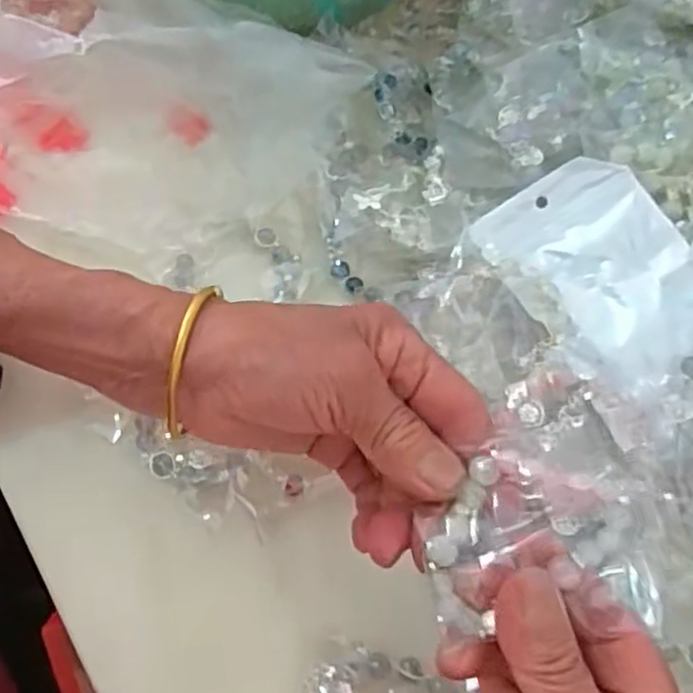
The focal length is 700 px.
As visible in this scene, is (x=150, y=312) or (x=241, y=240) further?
(x=241, y=240)

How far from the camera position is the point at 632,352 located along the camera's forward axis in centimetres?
33.6

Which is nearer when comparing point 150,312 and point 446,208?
point 150,312

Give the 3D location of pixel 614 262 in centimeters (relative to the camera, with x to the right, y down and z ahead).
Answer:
(11.9, -4.0, 34.8)

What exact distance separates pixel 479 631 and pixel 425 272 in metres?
0.17

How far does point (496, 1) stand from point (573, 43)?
5.5 cm

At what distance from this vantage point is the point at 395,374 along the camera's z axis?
26.6cm

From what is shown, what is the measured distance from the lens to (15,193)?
0.36 metres

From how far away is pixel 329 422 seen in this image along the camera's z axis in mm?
250

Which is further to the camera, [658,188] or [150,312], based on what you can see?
[658,188]

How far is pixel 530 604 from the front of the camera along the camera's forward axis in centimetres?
23.4

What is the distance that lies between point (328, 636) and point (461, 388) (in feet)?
0.41

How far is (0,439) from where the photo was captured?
30.9 centimetres

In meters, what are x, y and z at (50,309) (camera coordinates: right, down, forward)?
(-0.115, -0.014, 0.254)

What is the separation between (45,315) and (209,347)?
2.64 inches

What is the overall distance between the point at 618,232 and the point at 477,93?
0.11m

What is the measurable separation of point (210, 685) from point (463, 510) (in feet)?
0.42

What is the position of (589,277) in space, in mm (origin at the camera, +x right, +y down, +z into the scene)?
(107, -33, 346)

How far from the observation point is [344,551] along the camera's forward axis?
32.4cm

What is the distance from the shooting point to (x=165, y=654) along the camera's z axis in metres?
0.29

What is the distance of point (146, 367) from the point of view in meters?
0.26
